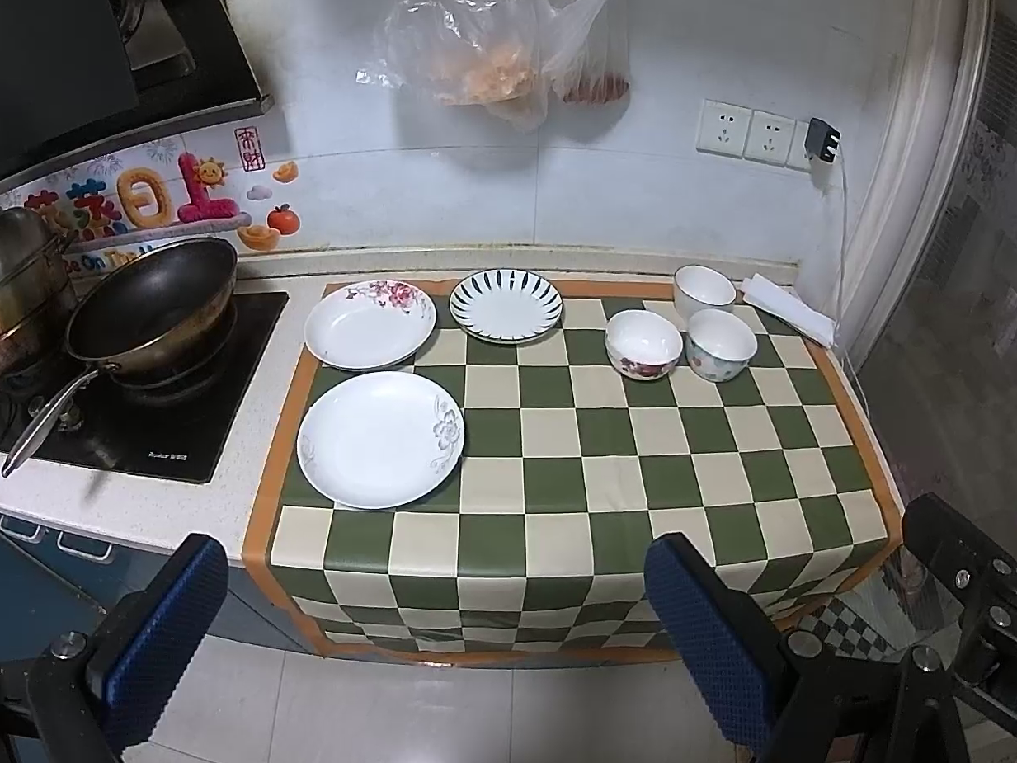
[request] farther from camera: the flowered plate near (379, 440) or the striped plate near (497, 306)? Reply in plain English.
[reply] Farther: the striped plate
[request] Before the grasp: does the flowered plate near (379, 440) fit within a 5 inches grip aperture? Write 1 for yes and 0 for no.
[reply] 0
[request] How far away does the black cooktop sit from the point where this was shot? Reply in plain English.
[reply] It's roughly 26.5 inches from the lens.
